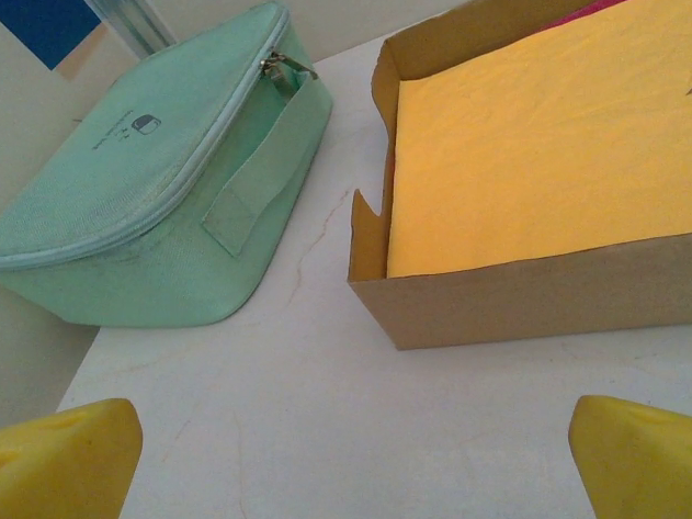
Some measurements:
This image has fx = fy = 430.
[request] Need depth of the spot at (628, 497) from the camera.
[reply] The spot at (628, 497) lies at roughly 7.5 cm from the camera.
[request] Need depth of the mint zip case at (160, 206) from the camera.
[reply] The mint zip case at (160, 206) lies at roughly 22.4 cm from the camera.
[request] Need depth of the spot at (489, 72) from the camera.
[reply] The spot at (489, 72) lies at roughly 27.5 cm from the camera.
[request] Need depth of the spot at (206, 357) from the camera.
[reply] The spot at (206, 357) lies at roughly 26.7 cm from the camera.
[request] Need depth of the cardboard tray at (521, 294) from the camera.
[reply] The cardboard tray at (521, 294) lies at roughly 15.7 cm from the camera.
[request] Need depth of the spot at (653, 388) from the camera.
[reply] The spot at (653, 388) lies at roughly 15.5 cm from the camera.
